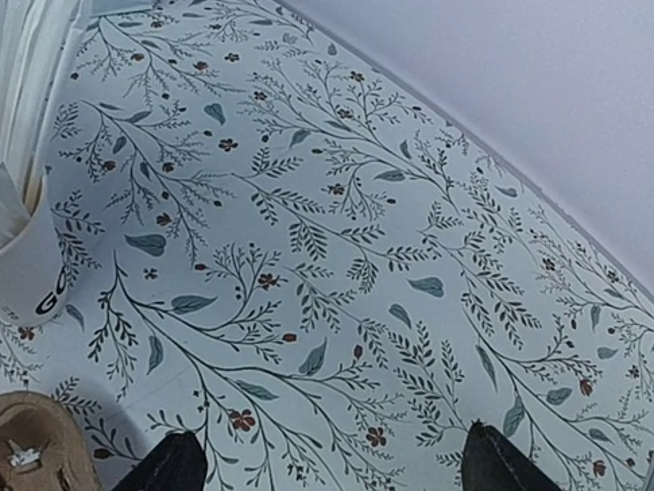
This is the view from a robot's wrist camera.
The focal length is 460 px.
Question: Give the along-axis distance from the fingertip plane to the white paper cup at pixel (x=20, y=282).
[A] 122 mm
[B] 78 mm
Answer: [A]

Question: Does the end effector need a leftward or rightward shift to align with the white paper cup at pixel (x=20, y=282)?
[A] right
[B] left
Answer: [B]

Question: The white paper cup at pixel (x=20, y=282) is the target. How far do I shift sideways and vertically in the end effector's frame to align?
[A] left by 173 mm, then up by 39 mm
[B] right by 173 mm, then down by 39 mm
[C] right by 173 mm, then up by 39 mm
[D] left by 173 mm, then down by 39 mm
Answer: [D]

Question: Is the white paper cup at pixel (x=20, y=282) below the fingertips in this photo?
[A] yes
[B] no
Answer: [B]

